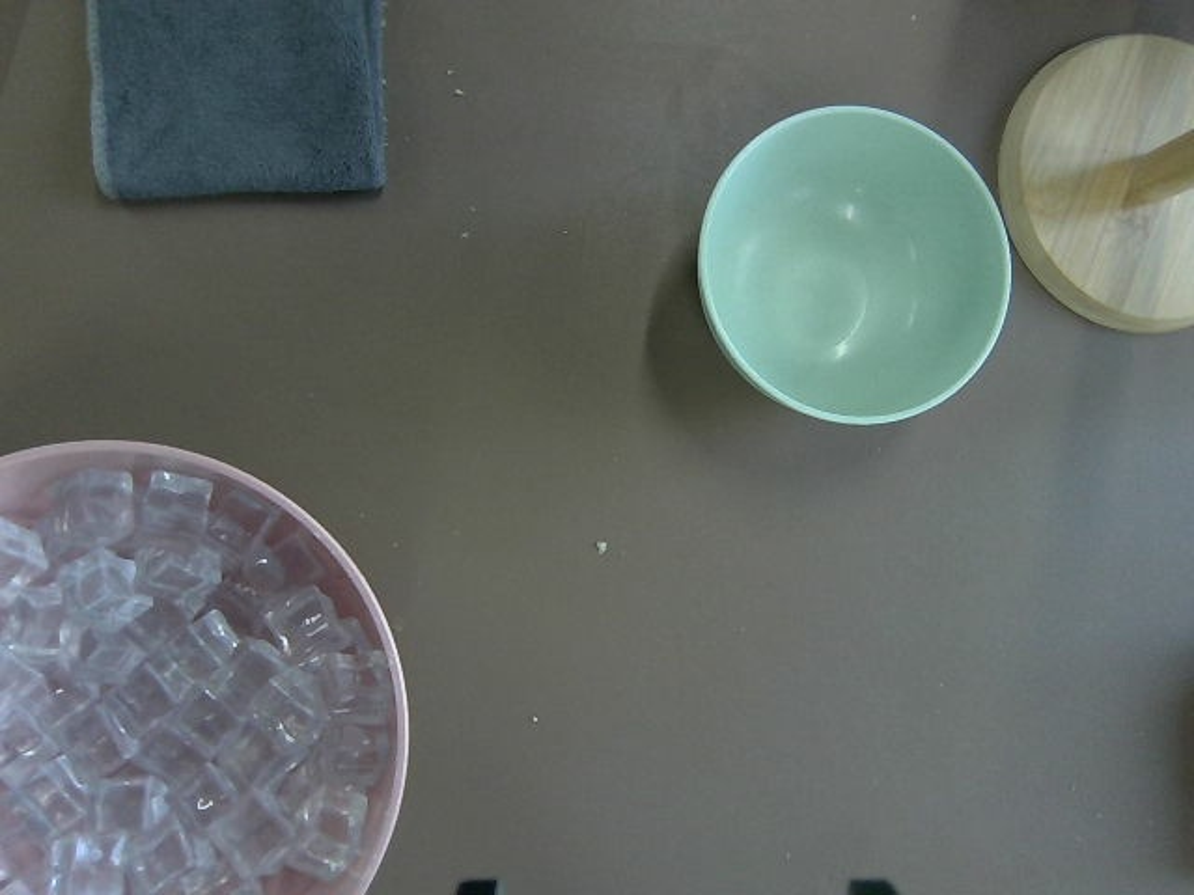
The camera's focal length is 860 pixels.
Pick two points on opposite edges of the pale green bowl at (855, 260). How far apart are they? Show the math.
Physical span ≈ 13.2 cm
Edges: (854, 107), (854, 422)
Span in the image = 422 − 107 = 315 px
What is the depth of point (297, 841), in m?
0.32
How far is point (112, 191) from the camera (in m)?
0.37
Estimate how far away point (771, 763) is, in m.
0.40
